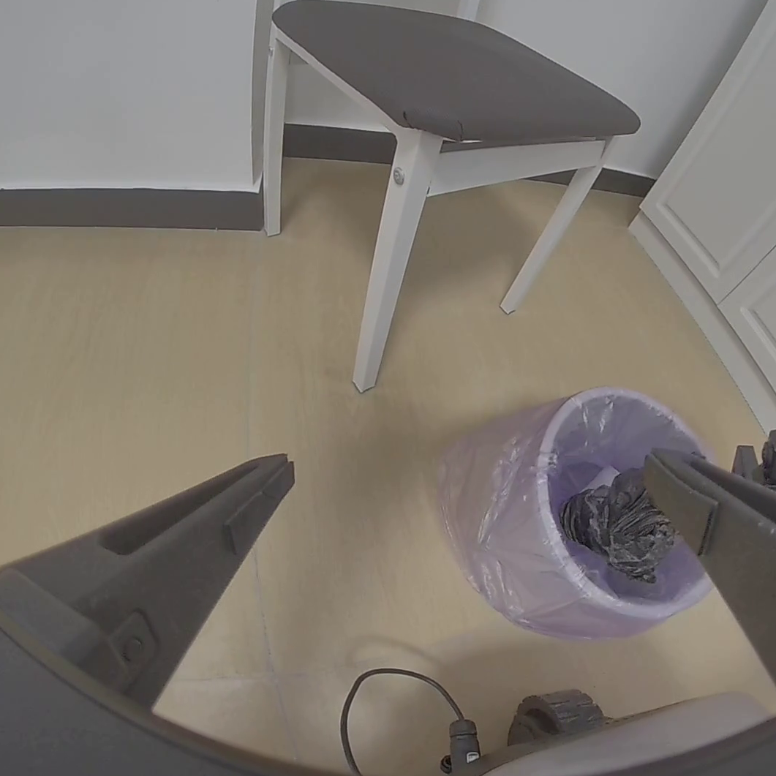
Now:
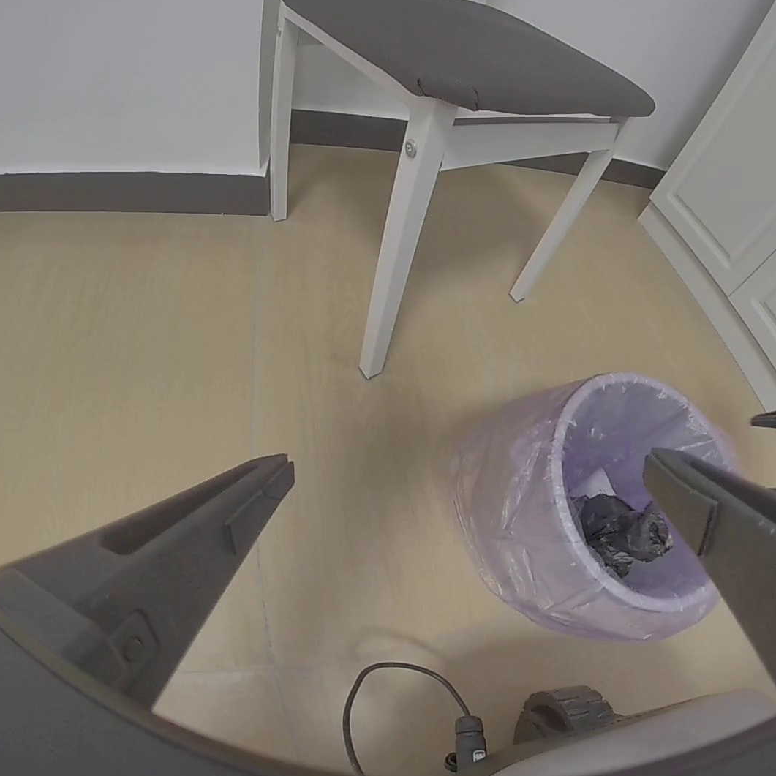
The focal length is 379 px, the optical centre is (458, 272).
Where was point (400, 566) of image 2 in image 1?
[394, 575]
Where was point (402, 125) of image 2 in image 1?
[393, 143]
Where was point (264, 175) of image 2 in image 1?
[257, 191]
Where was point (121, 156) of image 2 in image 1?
[116, 172]
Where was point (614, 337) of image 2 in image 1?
[604, 347]
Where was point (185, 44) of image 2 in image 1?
[178, 63]
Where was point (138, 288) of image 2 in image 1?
[134, 303]
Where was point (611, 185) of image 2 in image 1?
[601, 194]
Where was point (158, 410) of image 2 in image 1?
[156, 425]
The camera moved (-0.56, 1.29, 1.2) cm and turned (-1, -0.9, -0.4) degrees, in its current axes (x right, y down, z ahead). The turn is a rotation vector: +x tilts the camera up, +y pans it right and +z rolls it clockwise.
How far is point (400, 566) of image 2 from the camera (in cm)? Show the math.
In image 1: (394, 575)
Lens distortion: too large to triangulate
Depth ≈ 37.7 cm
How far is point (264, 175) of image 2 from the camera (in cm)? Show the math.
In image 1: (257, 191)
Lens distortion: too large to triangulate
Depth ≈ 61.8 cm
